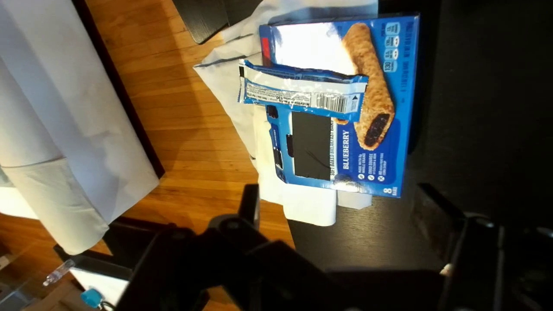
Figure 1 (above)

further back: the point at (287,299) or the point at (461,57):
point at (461,57)
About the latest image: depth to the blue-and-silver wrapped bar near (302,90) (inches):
13.0
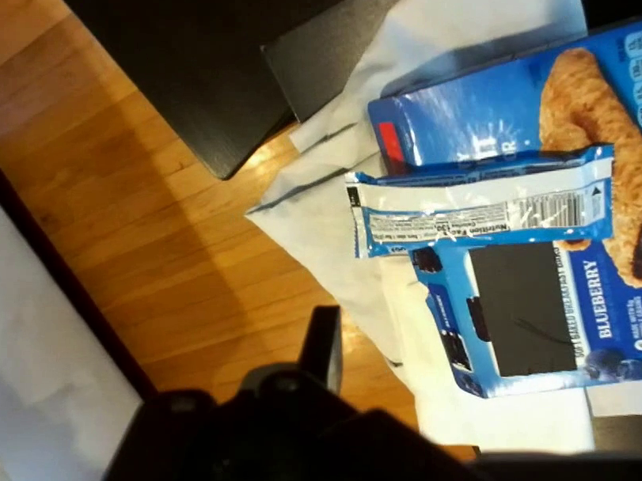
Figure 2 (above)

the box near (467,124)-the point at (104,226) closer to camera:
box near (467,124)
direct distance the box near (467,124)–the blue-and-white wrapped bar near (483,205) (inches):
1.7
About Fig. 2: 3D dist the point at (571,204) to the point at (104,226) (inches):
57.1
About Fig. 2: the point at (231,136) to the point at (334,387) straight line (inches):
26.4
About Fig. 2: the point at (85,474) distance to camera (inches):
59.6
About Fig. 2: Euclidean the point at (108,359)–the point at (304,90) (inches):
58.8
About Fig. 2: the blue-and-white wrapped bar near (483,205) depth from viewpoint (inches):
11.6
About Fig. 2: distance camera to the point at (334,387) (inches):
5.3
